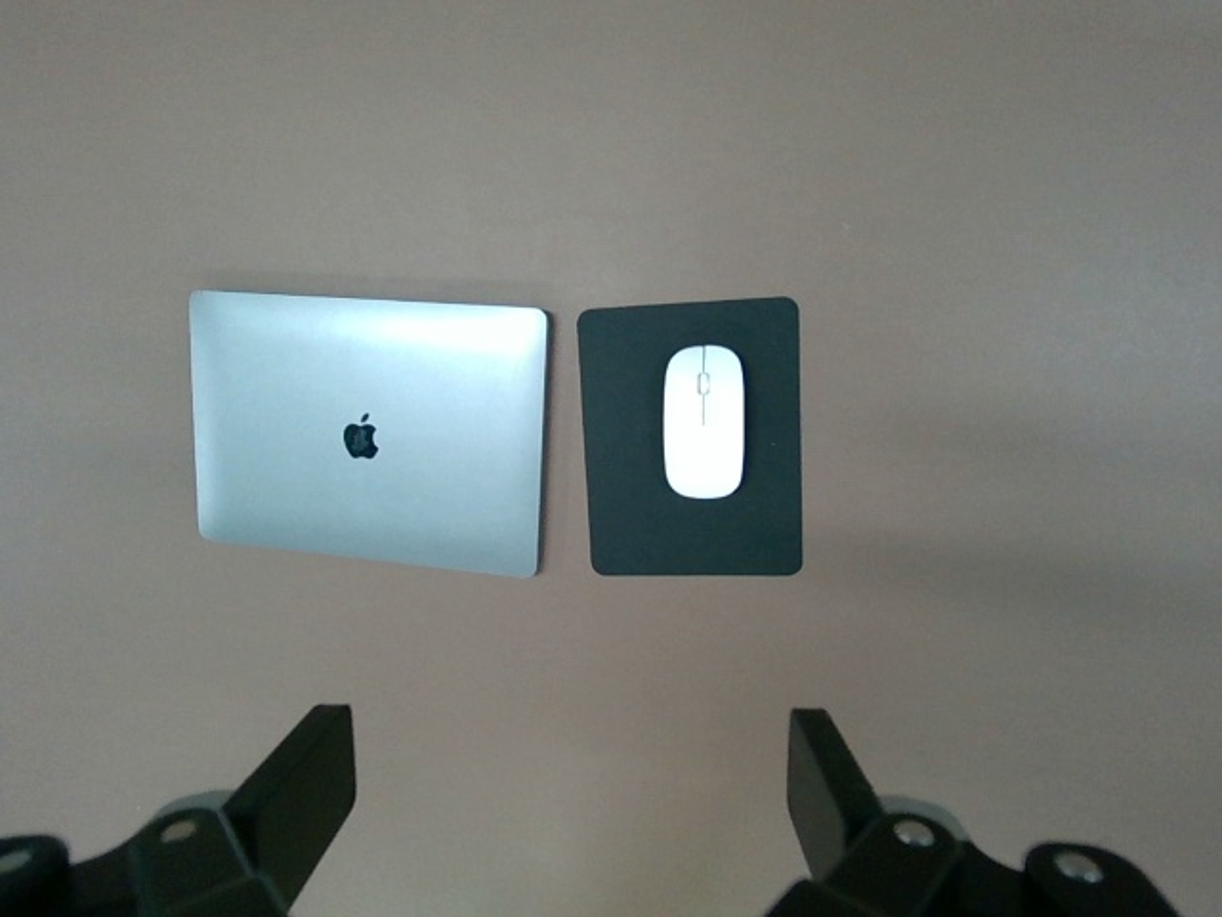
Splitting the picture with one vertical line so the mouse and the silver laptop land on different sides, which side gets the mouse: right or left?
Right.

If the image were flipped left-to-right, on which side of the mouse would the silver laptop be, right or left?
Right.

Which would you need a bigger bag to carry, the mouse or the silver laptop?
The silver laptop.

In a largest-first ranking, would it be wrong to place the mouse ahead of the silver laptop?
Yes.

